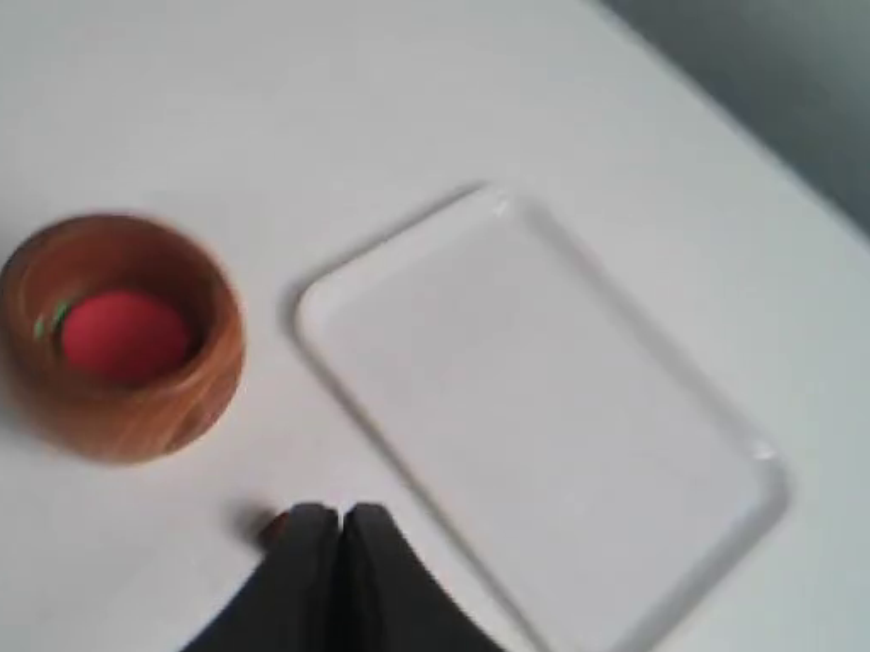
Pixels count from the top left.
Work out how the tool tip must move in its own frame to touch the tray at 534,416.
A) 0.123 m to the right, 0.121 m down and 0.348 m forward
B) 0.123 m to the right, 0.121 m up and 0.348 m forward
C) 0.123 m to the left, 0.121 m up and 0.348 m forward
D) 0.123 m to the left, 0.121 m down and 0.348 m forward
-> A
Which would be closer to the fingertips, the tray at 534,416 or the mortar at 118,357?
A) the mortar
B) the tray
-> A
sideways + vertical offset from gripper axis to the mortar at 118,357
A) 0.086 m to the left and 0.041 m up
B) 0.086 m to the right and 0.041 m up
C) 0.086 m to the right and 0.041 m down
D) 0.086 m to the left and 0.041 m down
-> D
